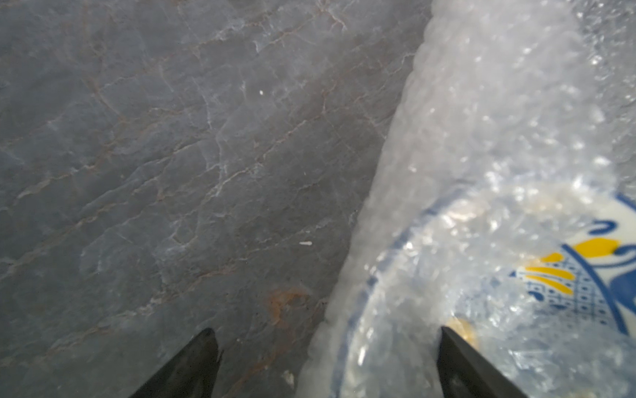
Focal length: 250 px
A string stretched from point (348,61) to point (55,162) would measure 13.6 centimeters.
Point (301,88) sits 12.2 centimeters from the camera.
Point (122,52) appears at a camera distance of 11.3 centimeters.
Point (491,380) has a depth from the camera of 6.6 centimeters.
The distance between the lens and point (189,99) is 11.4 centimeters.
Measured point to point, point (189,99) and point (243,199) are 5.0 centimeters apart.
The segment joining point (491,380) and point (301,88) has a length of 12.5 centimeters.
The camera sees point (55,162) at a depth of 10.3 centimeters.
